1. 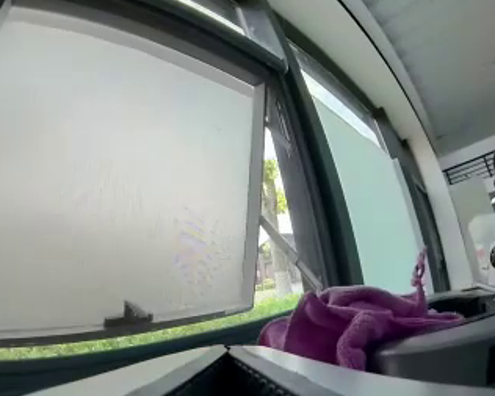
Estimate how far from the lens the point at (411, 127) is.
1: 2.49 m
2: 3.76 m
1
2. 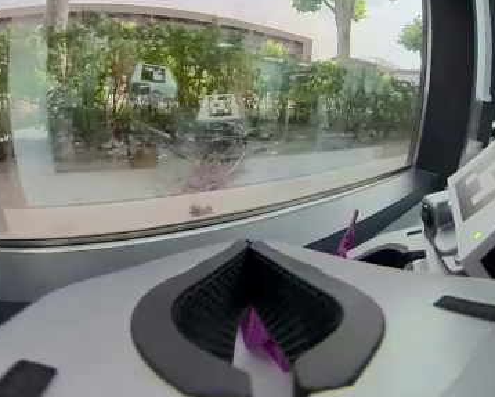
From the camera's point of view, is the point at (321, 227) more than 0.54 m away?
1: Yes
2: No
2
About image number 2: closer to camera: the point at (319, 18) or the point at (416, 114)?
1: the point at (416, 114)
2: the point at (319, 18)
2
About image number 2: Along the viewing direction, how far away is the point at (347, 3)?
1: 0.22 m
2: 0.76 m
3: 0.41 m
1
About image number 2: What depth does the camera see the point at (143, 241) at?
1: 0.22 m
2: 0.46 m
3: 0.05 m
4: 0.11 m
1
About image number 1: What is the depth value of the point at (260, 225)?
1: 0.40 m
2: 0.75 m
2
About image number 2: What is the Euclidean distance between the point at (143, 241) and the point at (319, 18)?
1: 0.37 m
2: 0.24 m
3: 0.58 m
1
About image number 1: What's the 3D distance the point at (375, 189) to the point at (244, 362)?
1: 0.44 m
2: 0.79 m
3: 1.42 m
3
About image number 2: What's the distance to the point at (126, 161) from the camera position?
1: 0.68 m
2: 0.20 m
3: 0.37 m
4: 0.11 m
2
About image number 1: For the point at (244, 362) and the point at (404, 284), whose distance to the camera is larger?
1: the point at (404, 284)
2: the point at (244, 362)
1
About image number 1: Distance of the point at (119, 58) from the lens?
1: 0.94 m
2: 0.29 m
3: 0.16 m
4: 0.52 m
4
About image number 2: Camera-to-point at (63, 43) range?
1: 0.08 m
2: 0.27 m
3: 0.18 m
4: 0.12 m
4
